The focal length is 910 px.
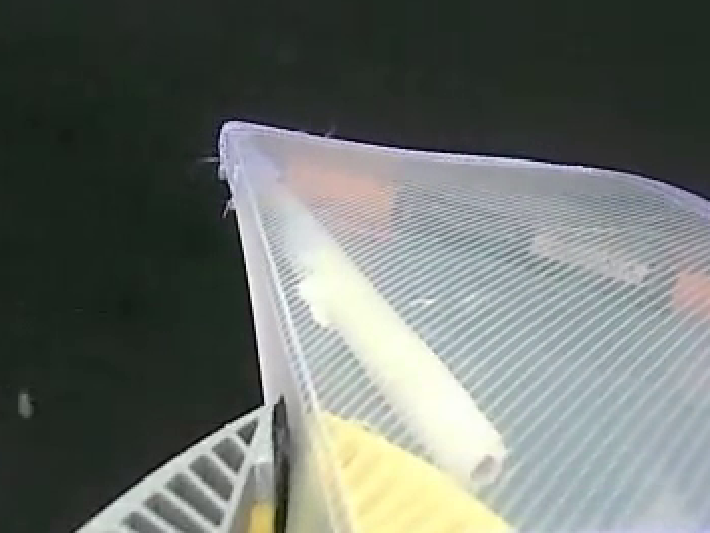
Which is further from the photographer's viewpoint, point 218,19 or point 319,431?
point 218,19

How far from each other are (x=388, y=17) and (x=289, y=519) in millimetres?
221

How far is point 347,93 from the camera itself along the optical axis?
1.022 ft

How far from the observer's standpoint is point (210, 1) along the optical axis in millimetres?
306

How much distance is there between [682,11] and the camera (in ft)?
1.099

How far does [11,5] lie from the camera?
29.5cm

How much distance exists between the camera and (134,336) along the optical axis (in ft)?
0.963

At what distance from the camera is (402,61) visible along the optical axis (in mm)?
316

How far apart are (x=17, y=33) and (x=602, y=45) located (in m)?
0.198

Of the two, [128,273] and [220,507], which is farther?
[128,273]

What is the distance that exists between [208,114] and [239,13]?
0.036 m

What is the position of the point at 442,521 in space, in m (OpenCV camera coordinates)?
(0.010, 0.030, 0.107)

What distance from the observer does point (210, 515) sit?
0.362ft

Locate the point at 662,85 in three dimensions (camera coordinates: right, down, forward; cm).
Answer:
(11.4, -6.7, 33.3)

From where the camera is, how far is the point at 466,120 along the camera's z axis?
0.318 meters

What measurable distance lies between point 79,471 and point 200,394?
0.043 meters

